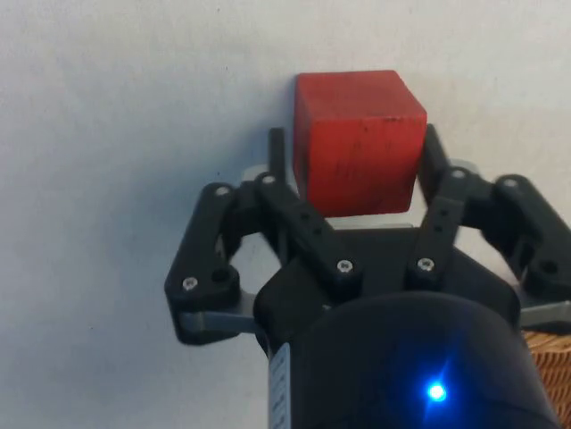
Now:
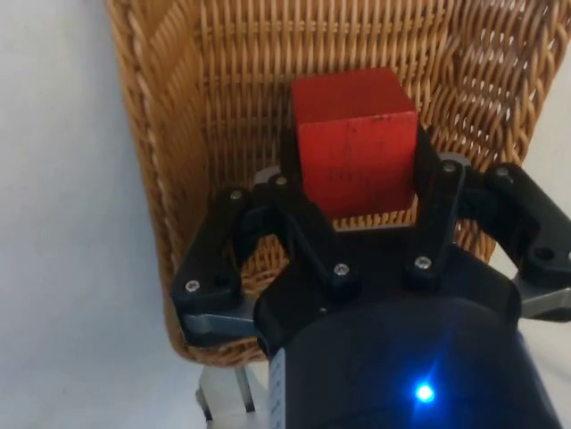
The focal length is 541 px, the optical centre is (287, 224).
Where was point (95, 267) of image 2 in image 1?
out of view
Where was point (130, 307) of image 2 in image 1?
out of view
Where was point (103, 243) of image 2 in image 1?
out of view
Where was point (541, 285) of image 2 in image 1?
moved
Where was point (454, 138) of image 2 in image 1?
out of view
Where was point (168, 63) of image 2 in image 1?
out of view
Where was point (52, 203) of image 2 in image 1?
out of view
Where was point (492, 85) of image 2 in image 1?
out of view
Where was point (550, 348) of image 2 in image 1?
out of view
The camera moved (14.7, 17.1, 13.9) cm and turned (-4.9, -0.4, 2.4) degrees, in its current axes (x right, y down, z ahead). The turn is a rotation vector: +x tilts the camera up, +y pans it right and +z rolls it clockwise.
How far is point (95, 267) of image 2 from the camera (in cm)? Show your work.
Match in image 1: out of view, so can't triangulate
Depth by eye ≈ 35.9 cm
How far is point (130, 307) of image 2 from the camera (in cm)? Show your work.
Match in image 1: out of view, so can't triangulate
Depth by eye ≈ 38.8 cm
